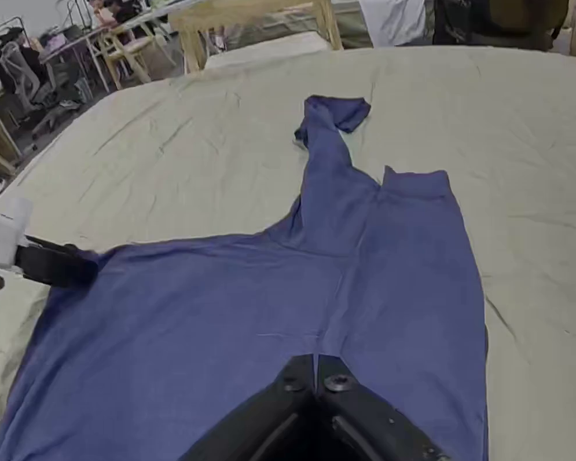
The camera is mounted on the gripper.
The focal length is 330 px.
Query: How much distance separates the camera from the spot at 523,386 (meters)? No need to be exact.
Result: About 0.19 m from the camera.
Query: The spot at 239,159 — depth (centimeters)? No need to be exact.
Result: Depth: 51 cm.
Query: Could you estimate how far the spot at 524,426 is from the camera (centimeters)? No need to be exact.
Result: That's 17 cm.
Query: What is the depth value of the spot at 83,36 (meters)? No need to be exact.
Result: Estimated at 2.71 m.
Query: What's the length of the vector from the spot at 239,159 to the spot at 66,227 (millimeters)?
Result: ~339 mm
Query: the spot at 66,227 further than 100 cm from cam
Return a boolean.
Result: False
